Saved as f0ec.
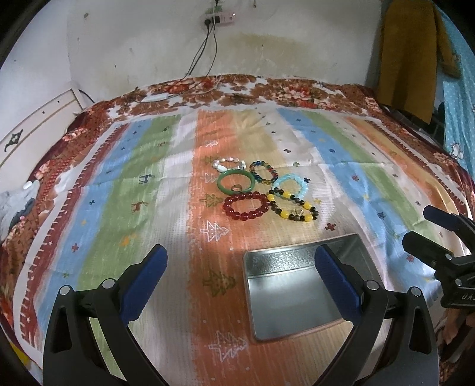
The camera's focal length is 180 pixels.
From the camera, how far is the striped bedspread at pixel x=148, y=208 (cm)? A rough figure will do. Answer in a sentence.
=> It's about 30 centimeters away.
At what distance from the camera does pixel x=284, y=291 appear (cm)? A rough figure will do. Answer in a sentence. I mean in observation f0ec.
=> I'd say 20 centimeters.
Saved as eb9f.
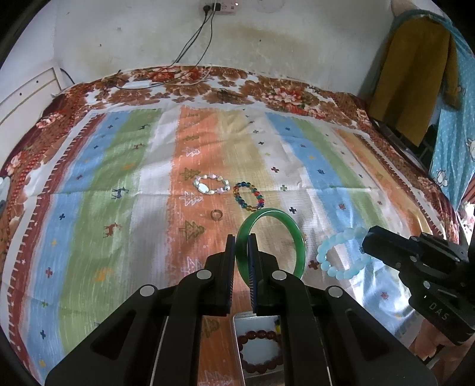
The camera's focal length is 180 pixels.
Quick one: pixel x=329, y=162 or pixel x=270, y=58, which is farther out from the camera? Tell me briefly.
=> Farther: pixel x=270, y=58
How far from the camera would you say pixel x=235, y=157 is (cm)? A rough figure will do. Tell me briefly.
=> 42 centimeters from the camera.
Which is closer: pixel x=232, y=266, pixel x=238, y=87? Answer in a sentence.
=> Pixel x=232, y=266 is in front.
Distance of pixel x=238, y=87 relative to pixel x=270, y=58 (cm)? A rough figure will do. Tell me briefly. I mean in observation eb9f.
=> 31 centimeters
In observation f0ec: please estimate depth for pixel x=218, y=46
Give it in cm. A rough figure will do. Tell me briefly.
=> Around 75 centimeters.
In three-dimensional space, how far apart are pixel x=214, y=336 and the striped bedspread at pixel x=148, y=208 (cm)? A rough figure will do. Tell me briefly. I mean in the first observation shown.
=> 23 centimeters or so.
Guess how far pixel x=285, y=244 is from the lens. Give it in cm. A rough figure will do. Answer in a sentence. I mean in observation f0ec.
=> I'd say 26 centimeters.
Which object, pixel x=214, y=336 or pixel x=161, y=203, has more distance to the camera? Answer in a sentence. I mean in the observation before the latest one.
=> Pixel x=161, y=203 is more distant.
